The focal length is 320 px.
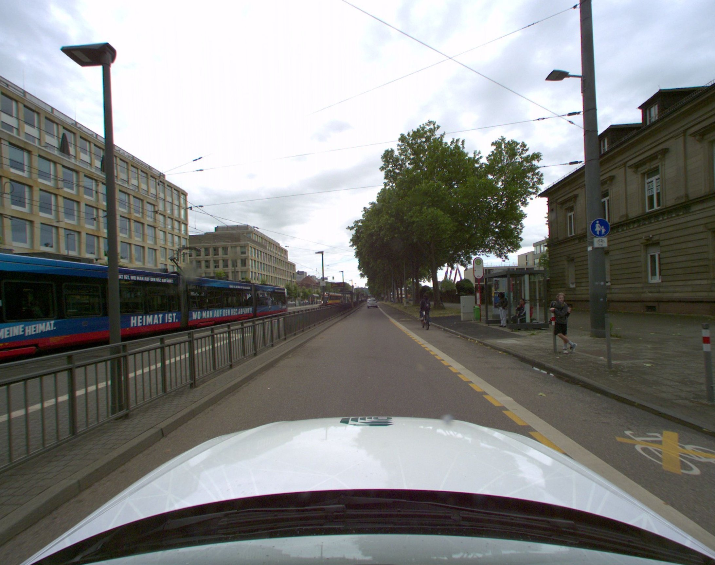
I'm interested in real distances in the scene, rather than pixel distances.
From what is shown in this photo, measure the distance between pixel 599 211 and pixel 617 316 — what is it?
868cm

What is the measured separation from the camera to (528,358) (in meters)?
7.67

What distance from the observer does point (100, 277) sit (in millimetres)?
12996

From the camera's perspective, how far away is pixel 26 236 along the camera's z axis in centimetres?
3429

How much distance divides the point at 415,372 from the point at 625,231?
64.0 feet

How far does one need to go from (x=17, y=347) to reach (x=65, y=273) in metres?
2.87

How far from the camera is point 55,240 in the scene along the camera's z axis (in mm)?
37390

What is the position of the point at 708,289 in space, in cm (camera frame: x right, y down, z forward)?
(1574, 34, 1400)

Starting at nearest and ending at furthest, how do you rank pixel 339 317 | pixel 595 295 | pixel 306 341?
pixel 306 341 → pixel 595 295 → pixel 339 317

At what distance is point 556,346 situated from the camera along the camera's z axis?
8037 mm

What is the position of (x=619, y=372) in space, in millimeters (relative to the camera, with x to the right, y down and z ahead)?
(5077, 1723, 6008)

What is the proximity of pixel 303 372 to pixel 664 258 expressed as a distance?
64.1 feet

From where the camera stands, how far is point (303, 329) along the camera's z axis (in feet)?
45.2

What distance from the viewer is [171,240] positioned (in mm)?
76468

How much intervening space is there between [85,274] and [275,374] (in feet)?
35.0

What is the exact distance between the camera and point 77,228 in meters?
40.0

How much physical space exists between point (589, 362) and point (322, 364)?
6.00 m

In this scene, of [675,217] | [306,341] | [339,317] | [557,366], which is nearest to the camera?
[557,366]

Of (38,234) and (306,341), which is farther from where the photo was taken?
(38,234)

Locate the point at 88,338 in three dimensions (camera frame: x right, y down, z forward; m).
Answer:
(-10.31, 2.15, 12.26)

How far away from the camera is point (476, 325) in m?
15.8

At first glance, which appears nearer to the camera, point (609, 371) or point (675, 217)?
point (609, 371)

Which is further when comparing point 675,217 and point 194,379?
point 675,217
